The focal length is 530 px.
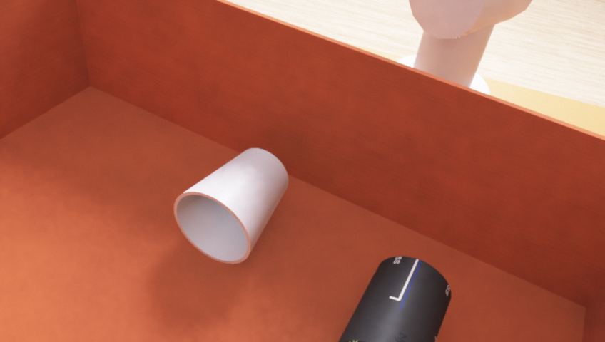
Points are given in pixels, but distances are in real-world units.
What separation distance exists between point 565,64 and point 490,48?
1.030 ft

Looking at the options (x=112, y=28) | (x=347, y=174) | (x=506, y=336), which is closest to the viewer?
(x=506, y=336)

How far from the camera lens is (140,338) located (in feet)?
1.331

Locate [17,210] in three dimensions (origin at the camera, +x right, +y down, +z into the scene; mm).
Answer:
(-262, 36, 483)

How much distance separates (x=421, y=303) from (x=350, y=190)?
0.173 meters

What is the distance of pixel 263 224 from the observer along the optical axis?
17.84 inches

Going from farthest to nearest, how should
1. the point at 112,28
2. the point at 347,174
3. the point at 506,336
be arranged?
the point at 112,28, the point at 347,174, the point at 506,336

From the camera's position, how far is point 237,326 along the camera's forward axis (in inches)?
16.67

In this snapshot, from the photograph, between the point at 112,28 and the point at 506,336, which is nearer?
the point at 506,336

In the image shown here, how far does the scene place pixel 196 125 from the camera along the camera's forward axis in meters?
0.590

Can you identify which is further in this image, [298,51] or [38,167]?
[38,167]

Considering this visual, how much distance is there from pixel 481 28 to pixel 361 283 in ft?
1.102

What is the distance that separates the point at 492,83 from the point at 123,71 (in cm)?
51.6

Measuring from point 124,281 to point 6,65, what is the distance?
0.845 feet

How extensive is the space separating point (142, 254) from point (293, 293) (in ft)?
0.452

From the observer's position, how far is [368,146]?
494 mm

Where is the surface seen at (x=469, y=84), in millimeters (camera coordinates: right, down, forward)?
(213, -111, 671)

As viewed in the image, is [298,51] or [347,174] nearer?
[298,51]

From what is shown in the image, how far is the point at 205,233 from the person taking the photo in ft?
1.573

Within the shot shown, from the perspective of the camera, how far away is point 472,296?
476 millimetres

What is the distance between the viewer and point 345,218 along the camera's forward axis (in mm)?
528

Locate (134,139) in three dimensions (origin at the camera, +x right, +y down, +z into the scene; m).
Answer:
(-0.185, -0.035, 0.578)

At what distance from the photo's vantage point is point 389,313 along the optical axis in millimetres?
376
